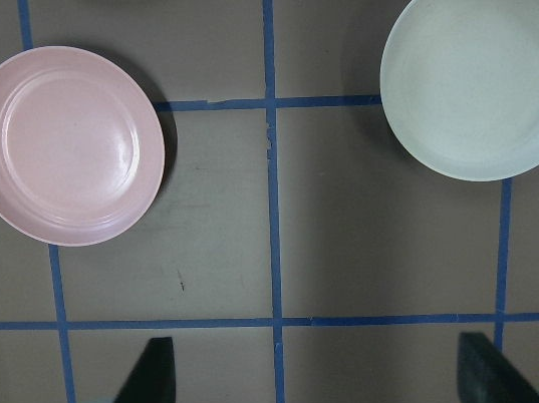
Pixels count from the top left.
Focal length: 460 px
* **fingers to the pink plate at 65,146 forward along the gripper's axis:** 0.339 m.
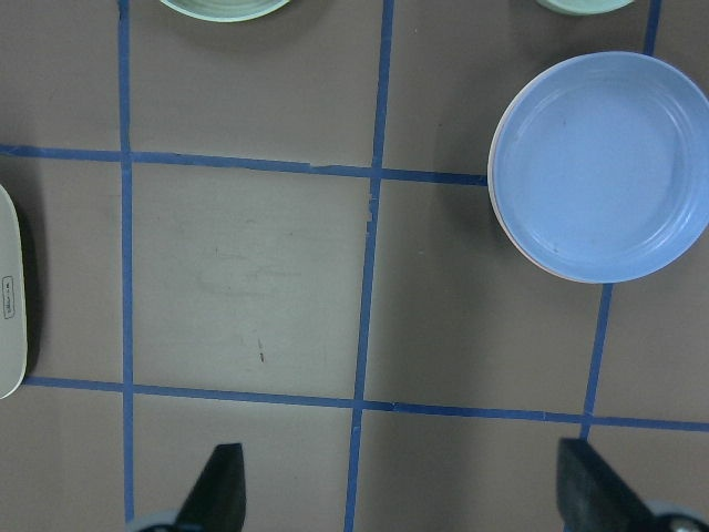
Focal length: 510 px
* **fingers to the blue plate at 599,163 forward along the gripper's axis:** 0.338 m.
